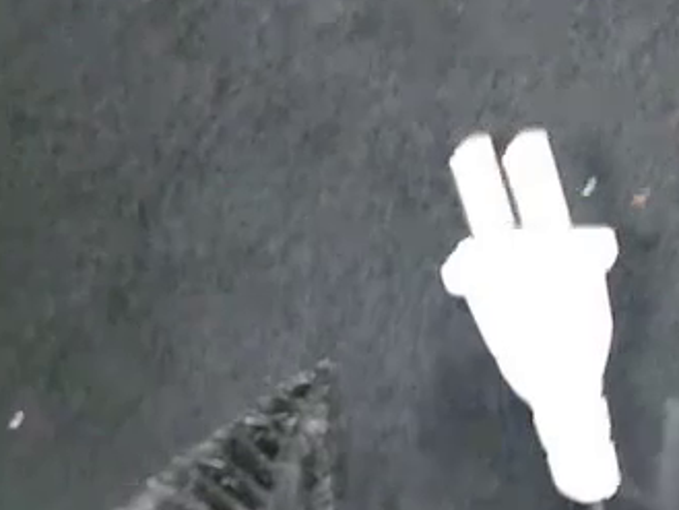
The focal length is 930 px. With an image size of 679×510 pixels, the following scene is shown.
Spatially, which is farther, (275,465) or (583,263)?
(583,263)

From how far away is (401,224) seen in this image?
0.139 meters

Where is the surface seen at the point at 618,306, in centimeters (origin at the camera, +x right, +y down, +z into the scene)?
(4.2, 0.8, 13.7)

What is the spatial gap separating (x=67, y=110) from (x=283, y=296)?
42 millimetres

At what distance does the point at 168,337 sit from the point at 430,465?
4.5 centimetres

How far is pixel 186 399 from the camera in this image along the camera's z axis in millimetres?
148

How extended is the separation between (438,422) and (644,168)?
49 mm

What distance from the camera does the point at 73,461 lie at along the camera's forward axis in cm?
15.1

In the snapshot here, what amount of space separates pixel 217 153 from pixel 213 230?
0.011 metres

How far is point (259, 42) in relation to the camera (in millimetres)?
138

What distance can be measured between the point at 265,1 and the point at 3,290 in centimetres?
5.9

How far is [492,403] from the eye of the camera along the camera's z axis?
142 millimetres

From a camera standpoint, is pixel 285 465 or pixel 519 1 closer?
pixel 285 465

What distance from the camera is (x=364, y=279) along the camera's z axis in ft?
0.463

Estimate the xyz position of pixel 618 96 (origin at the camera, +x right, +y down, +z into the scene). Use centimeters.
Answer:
(4.0, -2.3, 13.3)

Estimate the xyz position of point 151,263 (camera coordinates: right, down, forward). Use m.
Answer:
(-0.028, 0.001, 0.145)

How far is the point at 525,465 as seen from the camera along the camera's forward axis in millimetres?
142

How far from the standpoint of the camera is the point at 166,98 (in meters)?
0.141

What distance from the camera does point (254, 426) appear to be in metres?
0.115
